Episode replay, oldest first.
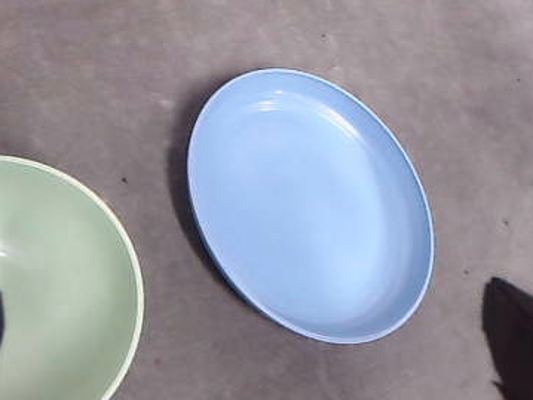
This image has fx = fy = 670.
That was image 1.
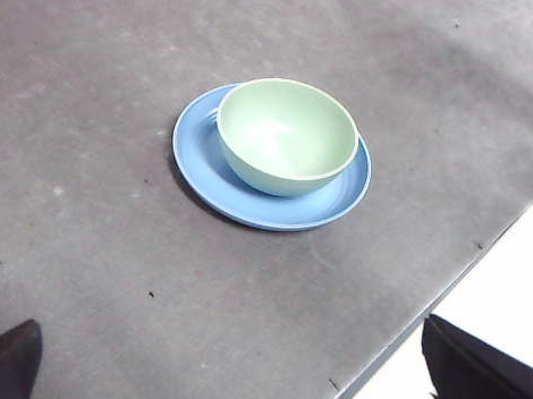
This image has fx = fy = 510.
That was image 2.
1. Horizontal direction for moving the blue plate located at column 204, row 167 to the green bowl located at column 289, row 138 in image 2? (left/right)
right
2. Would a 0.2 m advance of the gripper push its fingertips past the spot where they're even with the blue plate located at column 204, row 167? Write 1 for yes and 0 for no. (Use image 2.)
0
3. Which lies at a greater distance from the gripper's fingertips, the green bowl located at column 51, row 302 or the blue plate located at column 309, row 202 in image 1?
blue plate
